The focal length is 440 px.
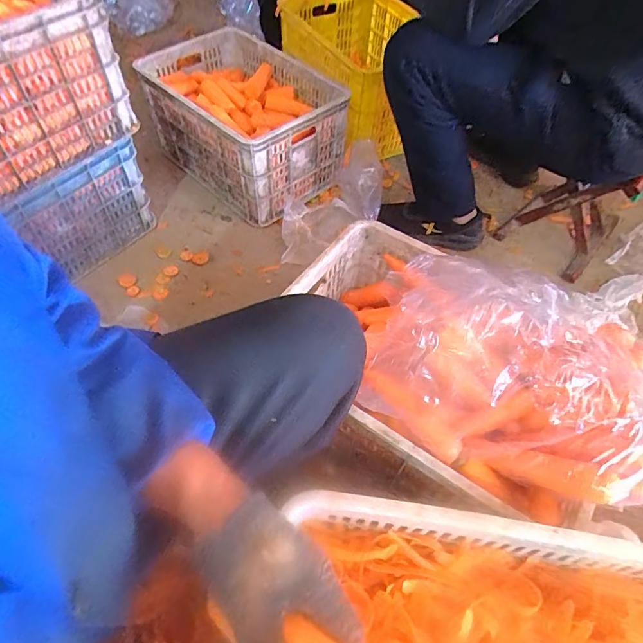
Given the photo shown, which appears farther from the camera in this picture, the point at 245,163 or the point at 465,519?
the point at 245,163

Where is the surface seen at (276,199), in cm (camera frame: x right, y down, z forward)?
(-12.0, -33.0, 119.3)

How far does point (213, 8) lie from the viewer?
205.3 centimetres

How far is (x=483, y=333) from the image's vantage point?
1.746 feet

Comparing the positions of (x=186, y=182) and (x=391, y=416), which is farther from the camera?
(x=186, y=182)

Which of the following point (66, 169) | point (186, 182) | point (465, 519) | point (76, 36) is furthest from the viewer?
point (186, 182)

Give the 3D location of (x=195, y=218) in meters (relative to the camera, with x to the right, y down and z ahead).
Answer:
(-0.357, -0.293, 1.258)

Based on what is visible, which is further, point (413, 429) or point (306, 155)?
point (306, 155)

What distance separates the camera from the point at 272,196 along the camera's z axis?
117.6 centimetres

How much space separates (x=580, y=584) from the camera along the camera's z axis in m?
0.554

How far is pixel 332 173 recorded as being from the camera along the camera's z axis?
1260 mm

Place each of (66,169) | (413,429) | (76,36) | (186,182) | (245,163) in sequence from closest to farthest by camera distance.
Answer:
(413,429) < (76,36) < (66,169) < (245,163) < (186,182)

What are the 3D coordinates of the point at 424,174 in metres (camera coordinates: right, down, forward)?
(0.252, -0.361, 1.088)

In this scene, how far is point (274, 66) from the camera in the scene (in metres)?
1.306

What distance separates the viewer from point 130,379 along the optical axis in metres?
0.354

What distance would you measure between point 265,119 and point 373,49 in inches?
26.34

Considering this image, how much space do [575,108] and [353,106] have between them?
595mm

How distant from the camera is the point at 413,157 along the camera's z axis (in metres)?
1.045

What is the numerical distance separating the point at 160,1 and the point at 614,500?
92.86 inches

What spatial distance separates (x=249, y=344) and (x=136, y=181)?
838mm

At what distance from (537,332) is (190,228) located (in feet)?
3.226

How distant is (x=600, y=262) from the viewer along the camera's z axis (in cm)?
120.6

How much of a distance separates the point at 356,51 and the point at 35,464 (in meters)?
1.818
